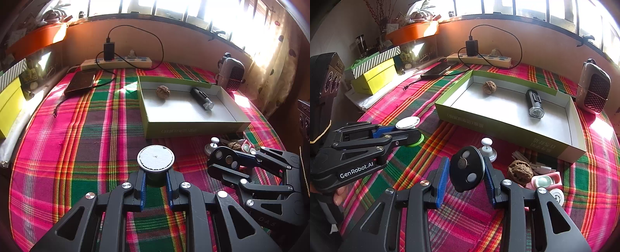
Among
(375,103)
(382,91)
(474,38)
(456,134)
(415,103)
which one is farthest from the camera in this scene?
(474,38)

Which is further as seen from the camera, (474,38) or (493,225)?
(474,38)

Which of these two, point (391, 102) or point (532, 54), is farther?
point (532, 54)

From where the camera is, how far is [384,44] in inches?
15.95

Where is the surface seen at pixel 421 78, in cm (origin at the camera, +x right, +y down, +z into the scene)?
(-13.7, -16.5, 33.8)

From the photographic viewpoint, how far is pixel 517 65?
383 mm

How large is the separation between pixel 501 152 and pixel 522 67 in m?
0.39

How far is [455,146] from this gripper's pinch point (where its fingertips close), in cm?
4.2

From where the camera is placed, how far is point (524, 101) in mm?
217

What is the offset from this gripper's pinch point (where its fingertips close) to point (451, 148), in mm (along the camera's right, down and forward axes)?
(-18, -11, 35)

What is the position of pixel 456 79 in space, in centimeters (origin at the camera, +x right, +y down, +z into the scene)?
(-2.2, -14.0, 30.9)

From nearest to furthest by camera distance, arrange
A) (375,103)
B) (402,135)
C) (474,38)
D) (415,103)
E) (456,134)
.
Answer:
(402,135), (456,134), (415,103), (375,103), (474,38)

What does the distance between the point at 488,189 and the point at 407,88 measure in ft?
1.07

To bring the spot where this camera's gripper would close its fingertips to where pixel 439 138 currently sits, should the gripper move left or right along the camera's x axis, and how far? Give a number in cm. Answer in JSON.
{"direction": "left", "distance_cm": 3.9}

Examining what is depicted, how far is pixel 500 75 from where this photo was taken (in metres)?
0.23

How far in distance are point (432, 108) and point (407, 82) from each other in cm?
20.6

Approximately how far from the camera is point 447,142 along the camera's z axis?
0.565 ft

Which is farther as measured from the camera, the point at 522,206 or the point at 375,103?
the point at 375,103

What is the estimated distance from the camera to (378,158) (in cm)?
7.9

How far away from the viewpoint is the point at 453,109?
0.17 meters

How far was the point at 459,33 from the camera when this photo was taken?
1.417ft

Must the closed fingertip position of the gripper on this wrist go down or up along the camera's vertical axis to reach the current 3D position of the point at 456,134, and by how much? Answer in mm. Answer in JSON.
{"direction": "up", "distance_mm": 30}

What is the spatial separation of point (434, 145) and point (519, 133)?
118 millimetres

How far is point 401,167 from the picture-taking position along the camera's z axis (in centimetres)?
14.8

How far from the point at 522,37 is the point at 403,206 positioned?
1.879ft

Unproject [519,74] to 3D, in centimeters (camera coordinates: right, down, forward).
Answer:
(17.2, -17.1, 31.5)
